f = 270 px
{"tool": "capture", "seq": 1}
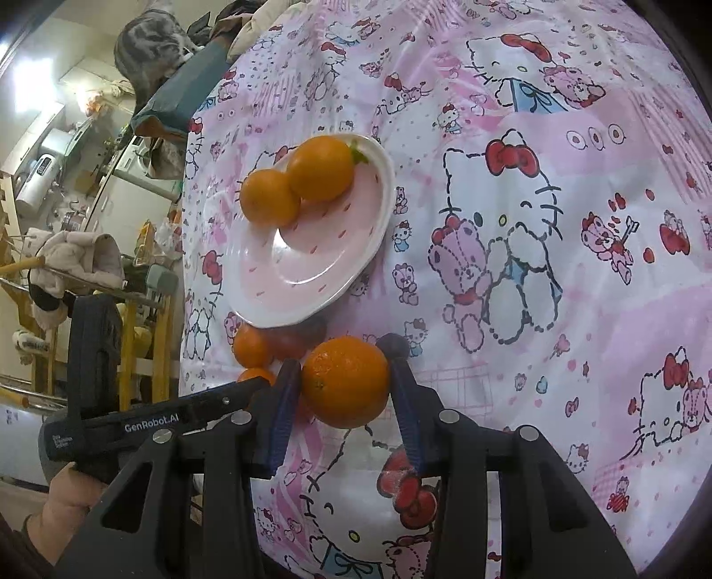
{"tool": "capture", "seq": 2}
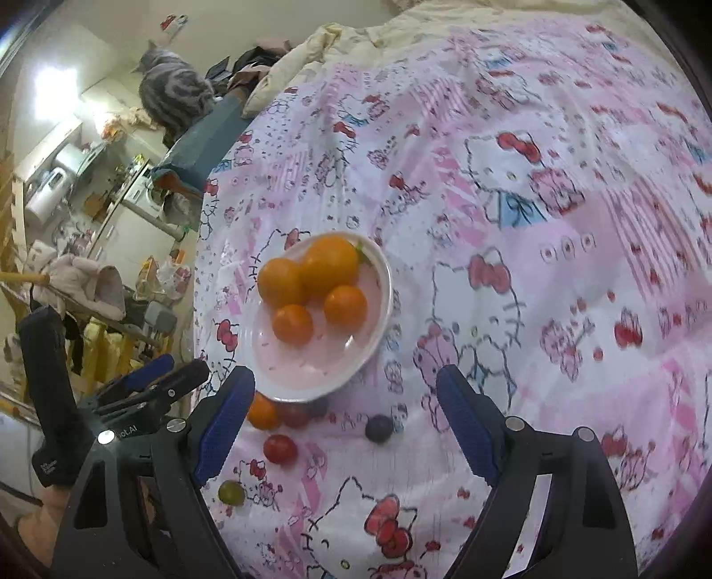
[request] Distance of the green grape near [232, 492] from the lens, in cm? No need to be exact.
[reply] about 22 cm
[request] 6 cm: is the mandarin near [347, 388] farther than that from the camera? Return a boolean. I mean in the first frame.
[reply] true
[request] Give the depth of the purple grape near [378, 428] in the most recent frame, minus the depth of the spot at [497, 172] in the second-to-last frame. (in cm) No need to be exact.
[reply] 6 cm
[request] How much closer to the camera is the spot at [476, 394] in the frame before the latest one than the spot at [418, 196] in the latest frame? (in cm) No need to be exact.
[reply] 15 cm
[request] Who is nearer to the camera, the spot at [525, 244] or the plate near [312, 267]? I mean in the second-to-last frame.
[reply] the spot at [525, 244]
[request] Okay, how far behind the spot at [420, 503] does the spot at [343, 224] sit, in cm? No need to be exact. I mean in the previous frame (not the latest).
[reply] about 12 cm
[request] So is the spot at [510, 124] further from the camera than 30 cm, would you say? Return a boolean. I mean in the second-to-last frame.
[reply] false
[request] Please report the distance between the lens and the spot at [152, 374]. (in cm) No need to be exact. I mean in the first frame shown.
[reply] about 128 cm
